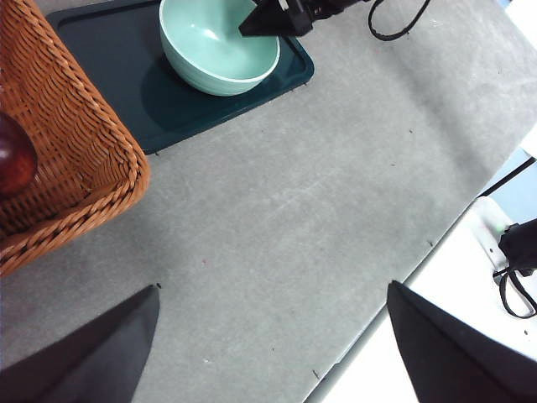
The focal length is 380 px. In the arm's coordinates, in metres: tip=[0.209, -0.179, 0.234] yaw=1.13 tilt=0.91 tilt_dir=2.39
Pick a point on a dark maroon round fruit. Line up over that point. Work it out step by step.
Dark maroon round fruit: pixel (13, 159)
Where the gripper would land: (176, 362)
Offset right in the picture ≈ -0.129 m
Offset up in the picture ≈ 0.111 m
Picture right, in the arm's axes = (cos(yaw), sin(yaw)) = (cos(1.13), sin(1.13)) = (0.427, 0.904)
Picture up, in the arm's axes = (-sin(yaw), cos(yaw)) = (-0.904, 0.427)
Move = offset right × picture right + offset up × picture up = -0.129 × (0.427, 0.904) + 0.111 × (-0.904, 0.427) = (-0.155, -0.069) m
Goal = tip + move = (0.209, -0.179) + (-0.155, -0.069) = (0.054, -0.248) m
Length of the move = √((-0.155)² + (-0.069)²) = 0.170 m
Lined up already (within 0.02 m)? 0.170 ≥ 0.02, so no
